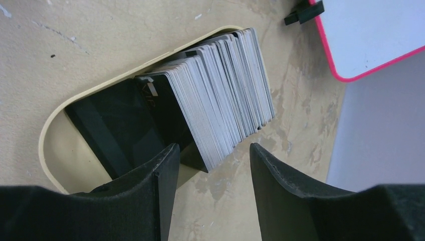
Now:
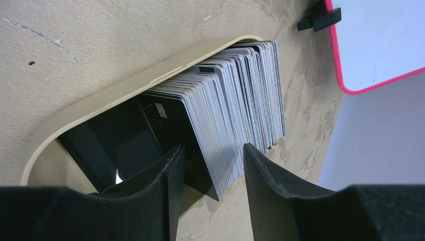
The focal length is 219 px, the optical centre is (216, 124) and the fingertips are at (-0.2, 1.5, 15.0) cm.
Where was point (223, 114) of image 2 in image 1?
[207, 92]
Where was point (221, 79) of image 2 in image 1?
[203, 60]
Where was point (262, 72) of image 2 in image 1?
[243, 55]
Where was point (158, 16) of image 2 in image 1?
[154, 16]
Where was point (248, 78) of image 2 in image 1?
[229, 59]
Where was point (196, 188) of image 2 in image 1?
[188, 164]
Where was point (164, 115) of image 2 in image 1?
[155, 93]
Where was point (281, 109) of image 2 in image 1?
[267, 90]
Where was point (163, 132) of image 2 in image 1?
[157, 112]
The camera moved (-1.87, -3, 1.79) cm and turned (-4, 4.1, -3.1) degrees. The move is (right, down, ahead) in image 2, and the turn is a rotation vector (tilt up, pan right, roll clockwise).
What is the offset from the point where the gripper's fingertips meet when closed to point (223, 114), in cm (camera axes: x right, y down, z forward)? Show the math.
In image 1: (207, 92)
Lens distortion: small
With the camera's turn undone = (207, 92) rotated by (4, -4.1, 3.1) degrees = (193, 75)
Parallax in y = 75 - 114 = -39 px
Pixels from centre = 75 - 124 = -49 px
Depth = (focal length · move down - pixels from centre · move ahead) / parallax = (219 · (-3) - (-49) · 1.79) / (-39) = (-657 - (-87.71)) / (-39) = -569.29 / (-39) = 14.6 cm
Right of the camera = (x - centre x) · depth / focal length = (223 - 216) · 14.6 / 219 = 0.5 cm
Down from the camera = (y - centre y) · depth / focal length = (114 - 124) · 14.6 / 219 = -0.7 cm
Offset = (right, down, depth) - fingertips = (0.5, -0.7, 14.6) - (-0.2, 1.5, 15.0) = (0.7, -2.2, -0.4) cm
Between the fingers? maybe
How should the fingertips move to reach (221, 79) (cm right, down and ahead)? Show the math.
In image 1: (203, 60)
Lens distortion: small
With the camera's turn undone = (203, 60) rotated by (4, -4.1, 3.1) degrees = (191, 41)
Parallax in y = 41 - 79 = -38 px
Pixels from centre = 41 - 124 = -83 px
Depth = (focal length · move down - pixels from centre · move ahead) / parallax = (219 · (-3) - (-83) · 1.79) / (-38) = (-657 - (-148.57)) / (-38) = -508.43 / (-38) = 13.4 cm
Right of the camera = (x - centre x) · depth / focal length = (221 - 216) · 13.4 / 219 = 0.3 cm
Down from the camera = (y - centre y) · depth / focal length = (79 - 124) · 13.4 / 219 = -2.8 cm
Offset = (right, down, depth) - fingertips = (0.3, -2.8, 13.4) - (-0.2, 1.5, 15.0) = (0.5, -4.3, -1.6) cm
Between the fingers? no
